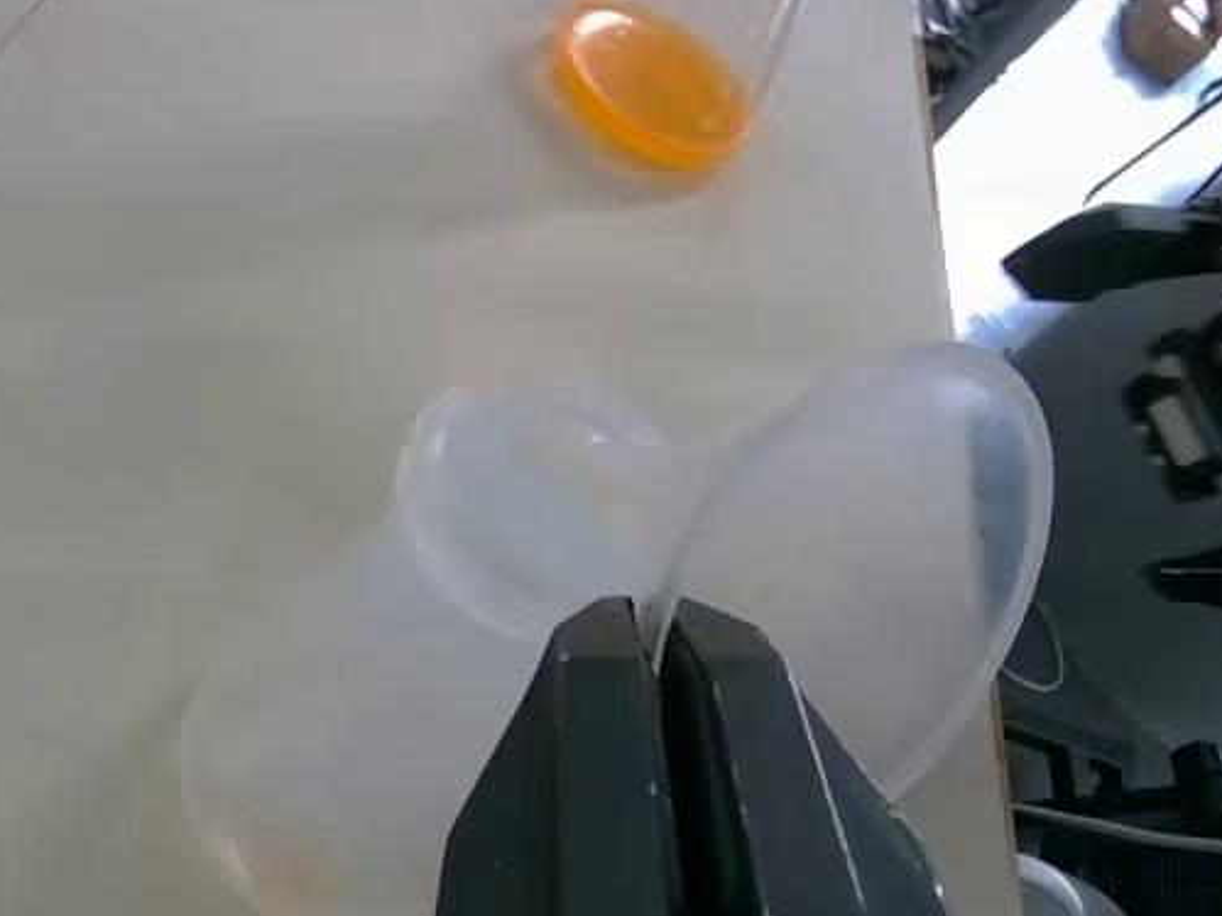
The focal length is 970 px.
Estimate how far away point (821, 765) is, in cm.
6.8
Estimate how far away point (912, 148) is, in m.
0.47
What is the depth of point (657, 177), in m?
0.38
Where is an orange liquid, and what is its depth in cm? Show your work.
Position in the image: (640, 79)
Edge pixels: (556, 40), (744, 134)
Apparent span = √((744 − 556)² + (134 − 40)²) = 210 px
Physical span ≈ 8.9 cm
Depth = focal length × physical span / apparent span = 970 × 8.9 / 210 = 41.1 cm
